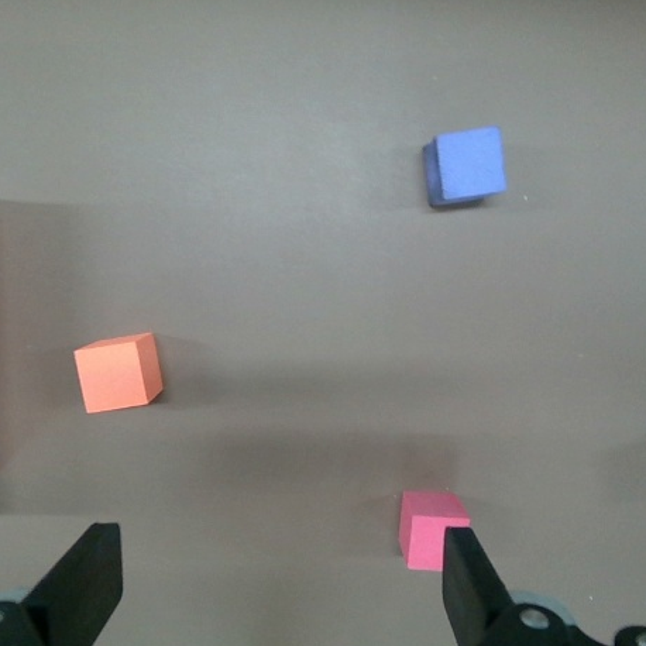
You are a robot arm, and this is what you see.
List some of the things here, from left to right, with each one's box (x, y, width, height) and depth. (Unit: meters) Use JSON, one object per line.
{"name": "orange cube", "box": [75, 333, 89, 80], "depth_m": 0.516}
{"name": "pink cube", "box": [399, 491, 72, 80], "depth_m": 0.549}
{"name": "blue cube", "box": [423, 127, 83, 80], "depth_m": 0.497}

